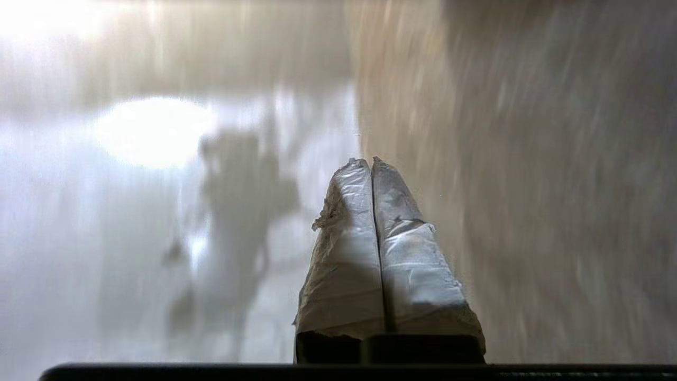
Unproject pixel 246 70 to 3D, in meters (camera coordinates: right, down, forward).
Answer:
(-0.120, -0.157, 0.441)

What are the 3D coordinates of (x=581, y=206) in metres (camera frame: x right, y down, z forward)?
(0.167, 0.010, 0.233)

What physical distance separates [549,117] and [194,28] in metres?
0.393

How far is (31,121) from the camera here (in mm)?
359

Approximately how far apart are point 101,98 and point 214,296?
0.921 feet

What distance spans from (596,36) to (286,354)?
53.5 centimetres

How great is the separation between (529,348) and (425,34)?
308 mm

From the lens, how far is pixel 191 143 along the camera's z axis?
42.7 cm

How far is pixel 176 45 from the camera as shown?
0.405 metres

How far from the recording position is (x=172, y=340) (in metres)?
0.456

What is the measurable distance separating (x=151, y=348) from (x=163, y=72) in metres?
0.354

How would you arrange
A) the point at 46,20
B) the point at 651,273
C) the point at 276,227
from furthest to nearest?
the point at 276,227 > the point at 46,20 > the point at 651,273

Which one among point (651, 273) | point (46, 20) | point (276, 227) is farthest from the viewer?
point (276, 227)

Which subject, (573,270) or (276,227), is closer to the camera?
(573,270)

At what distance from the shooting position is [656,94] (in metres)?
0.183

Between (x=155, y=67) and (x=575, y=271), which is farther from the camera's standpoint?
(x=155, y=67)

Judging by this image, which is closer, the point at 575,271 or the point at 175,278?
the point at 575,271

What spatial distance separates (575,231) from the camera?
0.790 feet

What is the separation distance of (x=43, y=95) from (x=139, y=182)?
0.419 ft

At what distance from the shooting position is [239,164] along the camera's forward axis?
1.490 ft

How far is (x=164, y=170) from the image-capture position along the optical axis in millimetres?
419

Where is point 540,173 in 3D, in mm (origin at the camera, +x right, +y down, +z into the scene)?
(152, -14, 255)

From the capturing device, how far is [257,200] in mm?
472
